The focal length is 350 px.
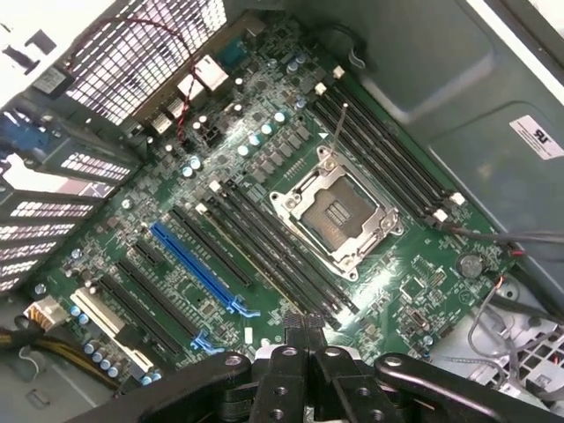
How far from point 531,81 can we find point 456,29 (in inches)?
1.82

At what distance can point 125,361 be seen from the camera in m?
0.287

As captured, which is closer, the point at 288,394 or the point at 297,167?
the point at 288,394

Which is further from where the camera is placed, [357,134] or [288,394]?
[357,134]

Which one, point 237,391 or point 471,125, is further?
point 471,125

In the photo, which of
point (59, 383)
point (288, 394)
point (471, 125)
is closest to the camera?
point (288, 394)

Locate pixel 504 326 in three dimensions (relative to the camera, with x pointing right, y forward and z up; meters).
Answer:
(0.207, 0.318, -0.102)

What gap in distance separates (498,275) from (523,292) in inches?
2.38

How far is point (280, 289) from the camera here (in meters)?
0.261

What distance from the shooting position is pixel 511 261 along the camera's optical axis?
0.303 meters

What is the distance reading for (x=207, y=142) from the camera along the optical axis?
0.928ft

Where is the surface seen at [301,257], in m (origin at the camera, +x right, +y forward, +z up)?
(0.017, 0.289, -0.035)

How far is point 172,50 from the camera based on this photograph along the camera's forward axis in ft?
0.752

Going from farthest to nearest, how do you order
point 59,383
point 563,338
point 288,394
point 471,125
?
point 563,338
point 59,383
point 471,125
point 288,394

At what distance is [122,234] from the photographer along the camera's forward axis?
288 mm

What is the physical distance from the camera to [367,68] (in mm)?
280

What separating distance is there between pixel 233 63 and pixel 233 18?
38mm

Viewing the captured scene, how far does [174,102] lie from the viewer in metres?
0.274

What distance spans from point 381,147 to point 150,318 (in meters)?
0.240

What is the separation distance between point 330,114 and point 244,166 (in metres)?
0.085

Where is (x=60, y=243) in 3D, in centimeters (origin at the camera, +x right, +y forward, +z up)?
(-17.9, 27.9, -2.3)

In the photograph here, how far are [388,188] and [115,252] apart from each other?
23.5 cm

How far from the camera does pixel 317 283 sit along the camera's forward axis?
0.960 feet
